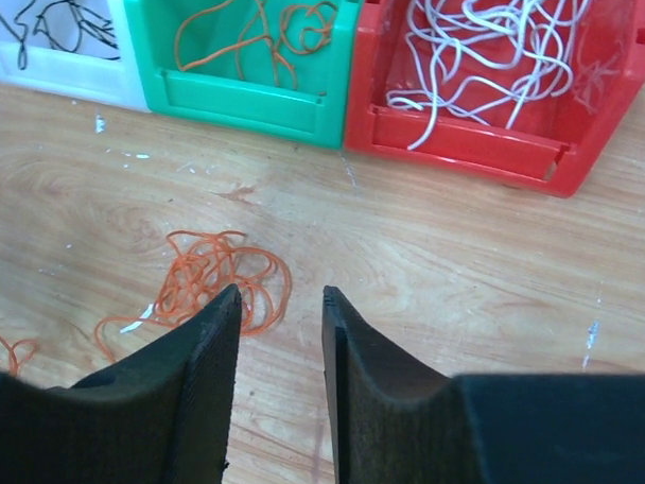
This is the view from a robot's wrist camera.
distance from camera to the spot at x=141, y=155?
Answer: ~30.0 cm
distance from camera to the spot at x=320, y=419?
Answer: ~26.3 cm
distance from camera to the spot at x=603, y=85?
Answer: ~20.4 cm
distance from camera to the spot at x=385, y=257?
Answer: ~27.0 cm
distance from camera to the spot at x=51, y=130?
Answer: ~31.3 cm
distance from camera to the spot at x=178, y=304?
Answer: ~28.4 cm
